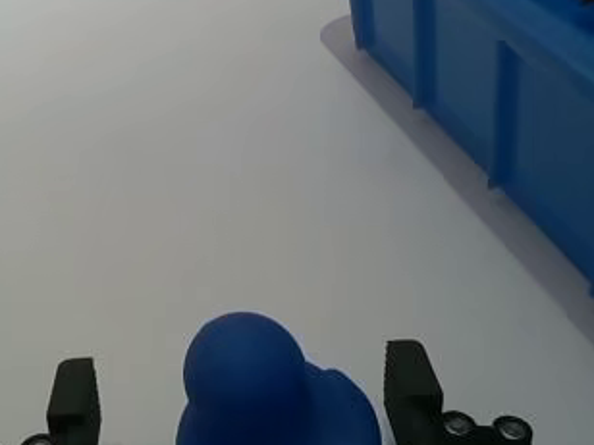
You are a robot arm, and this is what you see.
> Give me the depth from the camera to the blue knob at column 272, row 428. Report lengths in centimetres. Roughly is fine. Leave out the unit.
15
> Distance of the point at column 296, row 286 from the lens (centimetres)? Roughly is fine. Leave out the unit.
22
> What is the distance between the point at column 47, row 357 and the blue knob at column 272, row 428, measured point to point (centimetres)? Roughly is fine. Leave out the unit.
8
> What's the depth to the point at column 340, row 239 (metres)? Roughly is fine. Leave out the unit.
0.23
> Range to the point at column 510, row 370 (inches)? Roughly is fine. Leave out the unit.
8
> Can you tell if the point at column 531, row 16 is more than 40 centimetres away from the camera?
No
